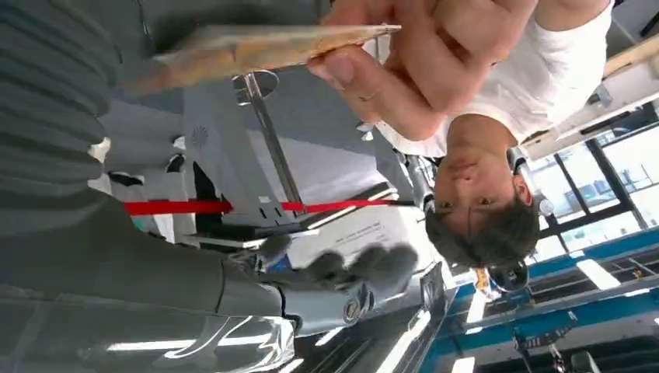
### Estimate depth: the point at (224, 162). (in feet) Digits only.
4.4

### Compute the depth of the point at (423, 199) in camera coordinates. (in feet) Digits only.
5.9

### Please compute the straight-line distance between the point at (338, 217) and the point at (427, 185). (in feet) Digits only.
19.6

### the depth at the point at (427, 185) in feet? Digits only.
6.0

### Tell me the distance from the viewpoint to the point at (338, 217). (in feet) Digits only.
25.4

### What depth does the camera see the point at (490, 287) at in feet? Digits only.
5.9

